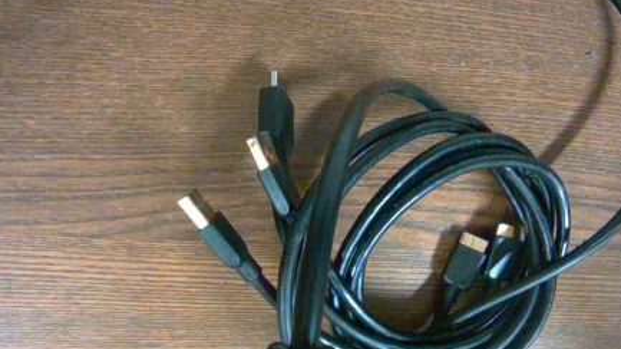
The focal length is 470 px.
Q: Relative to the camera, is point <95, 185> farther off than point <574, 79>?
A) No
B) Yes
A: A)
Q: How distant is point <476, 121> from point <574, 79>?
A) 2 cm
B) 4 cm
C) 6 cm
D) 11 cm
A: C)
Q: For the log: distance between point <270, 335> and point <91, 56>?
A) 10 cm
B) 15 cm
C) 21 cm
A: B)
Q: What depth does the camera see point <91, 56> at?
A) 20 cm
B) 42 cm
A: A)
